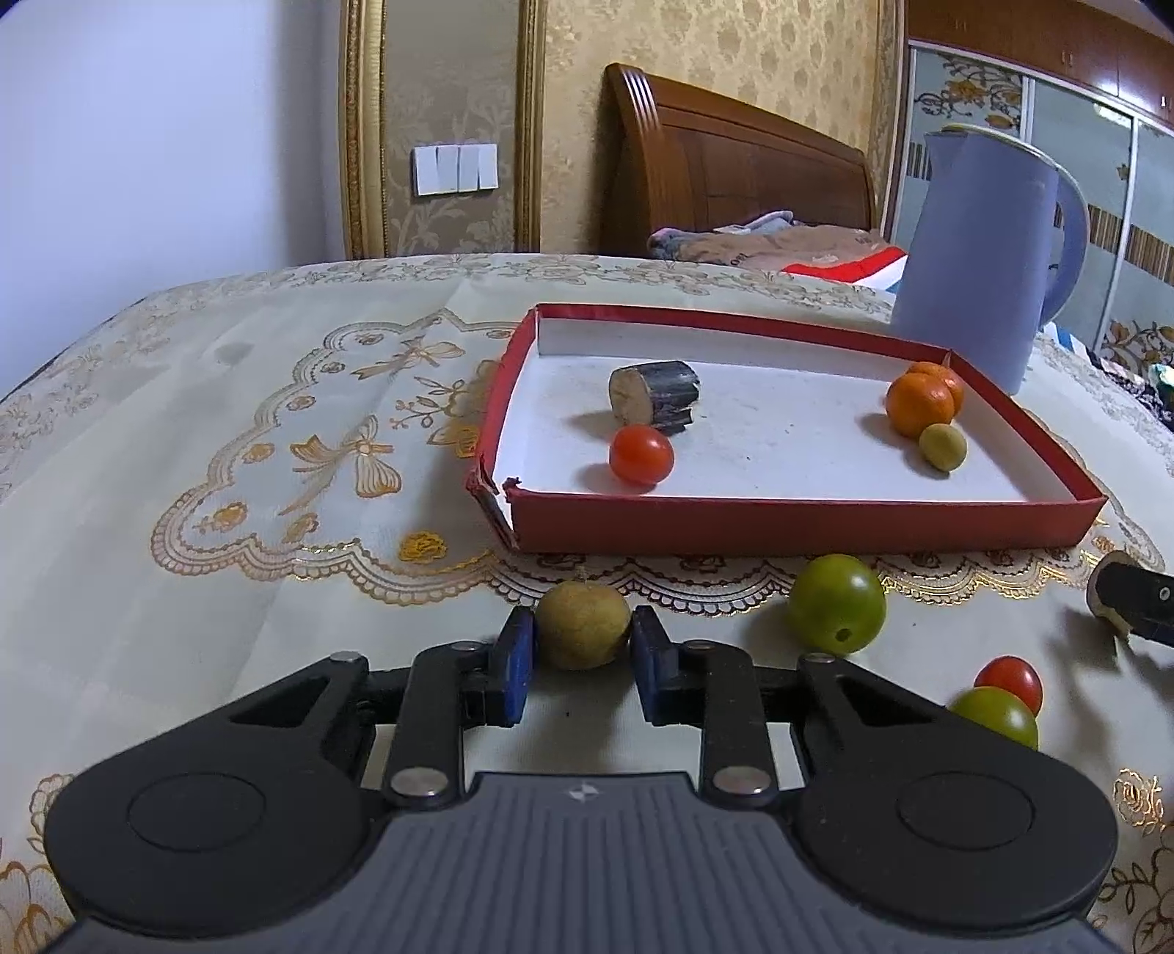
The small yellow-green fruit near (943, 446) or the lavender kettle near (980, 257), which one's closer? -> the small yellow-green fruit
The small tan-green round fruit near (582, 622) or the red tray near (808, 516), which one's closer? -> the small tan-green round fruit
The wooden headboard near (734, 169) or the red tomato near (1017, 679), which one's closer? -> the red tomato
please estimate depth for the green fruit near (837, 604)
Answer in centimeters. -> approx. 16 cm
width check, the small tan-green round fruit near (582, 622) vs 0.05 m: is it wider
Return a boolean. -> false
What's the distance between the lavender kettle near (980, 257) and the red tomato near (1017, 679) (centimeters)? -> approx. 39 cm
